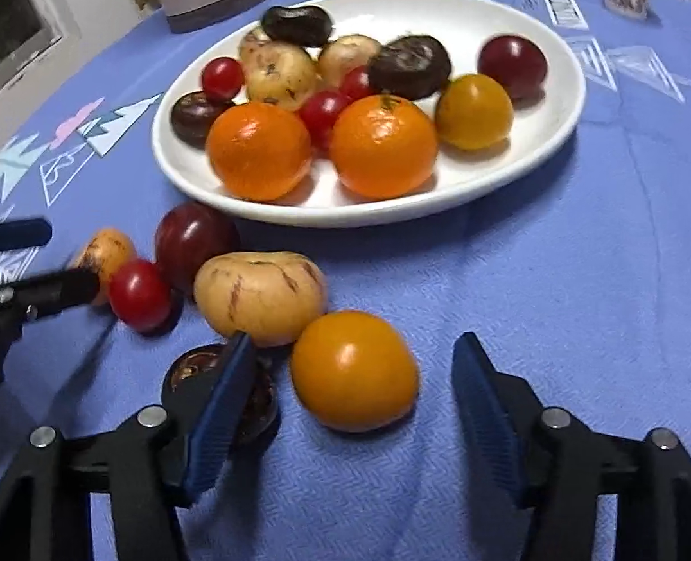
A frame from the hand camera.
[INFO] closest between pixel column 356, row 210 and the orange tomato at column 353, row 370: the orange tomato at column 353, row 370
[INFO] pixel column 142, row 66 z distance from camera: 37.9 centimeters
[INFO] closer to viewer pixel column 306, row 40 vs pixel column 427, row 322: pixel column 427, row 322
[INFO] point-to-point distance pixel column 427, row 322–pixel column 499, row 523: 7.8 centimeters
[INFO] pixel column 357, row 11 depth value: 27.2 centimeters
[INFO] measured distance pixel column 142, row 66 to pixel column 356, row 210: 41.9 centimeters
[INFO] camera range to pixel column 524, row 4: 29.7 centimeters
